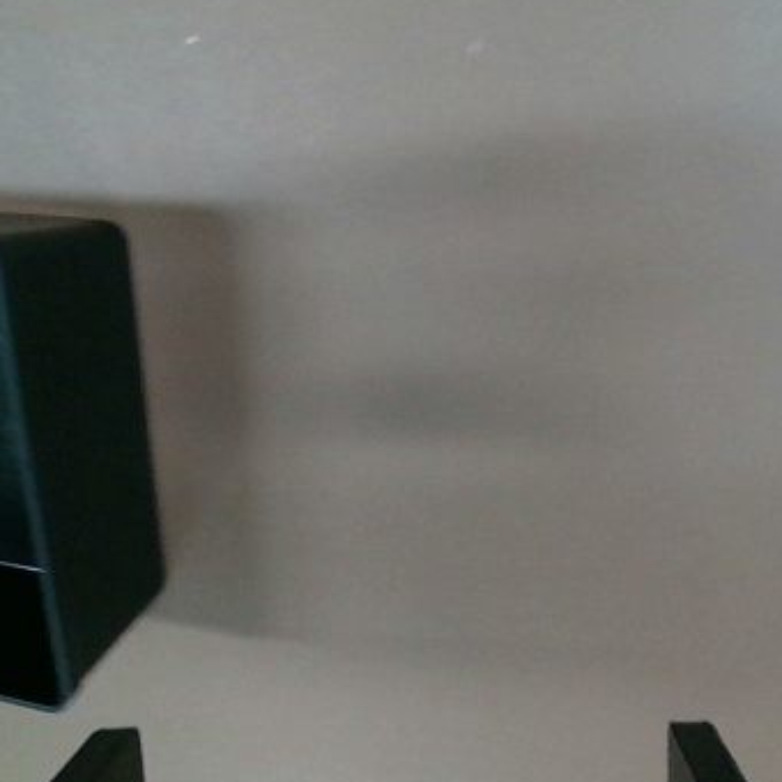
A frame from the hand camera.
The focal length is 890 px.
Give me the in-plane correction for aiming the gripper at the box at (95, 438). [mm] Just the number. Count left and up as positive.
(172, 16)
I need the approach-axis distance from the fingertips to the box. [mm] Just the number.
285
